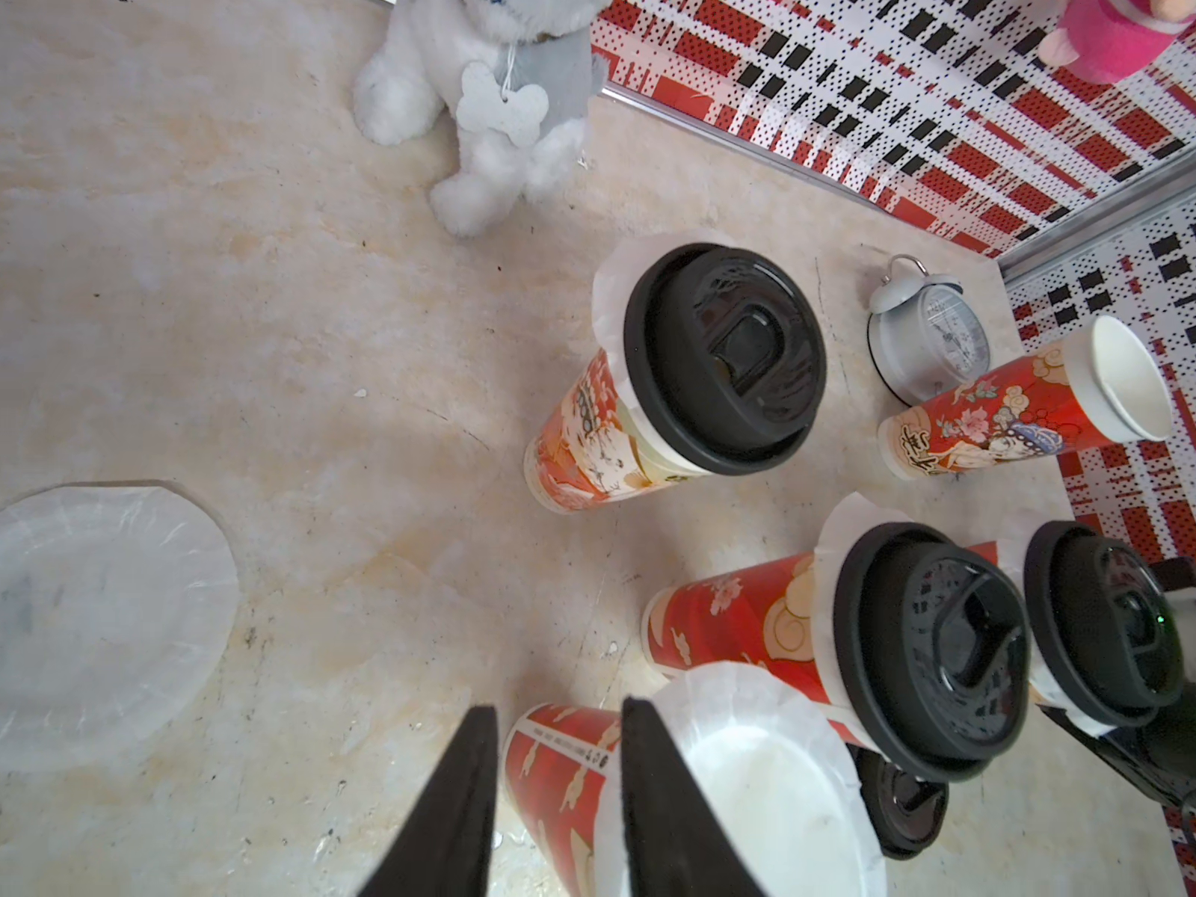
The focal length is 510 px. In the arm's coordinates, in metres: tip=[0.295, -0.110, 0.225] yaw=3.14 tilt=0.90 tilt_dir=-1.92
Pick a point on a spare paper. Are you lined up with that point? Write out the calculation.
Spare paper: pixel (72, 620)
Where the gripper would land, going straight down: (409, 673)
Gap right in the image ≈ -0.154 m
Gap up in the image ≈ 0.025 m
Image right, in the arm's axes = (cos(yaw), sin(yaw)) = (cos(3.14), sin(3.14)) = (-1.000, 0.002)
Image up, in the arm's axes = (-sin(yaw), cos(yaw)) = (-0.002, -1.000)
Move = gap right × image right + gap up × image up = -0.154 × (-1.000, 0.002) + 0.025 × (-0.002, -1.000) = (0.154, -0.025) m
New position = tip + move = (0.295, -0.110) + (0.154, -0.025) = (0.449, -0.135) m
Distance to move = √(0.154² + (-0.025)²) = 0.156 m
Lined up (within 0.02 m)? 0.156 ≥ 0.02, so no
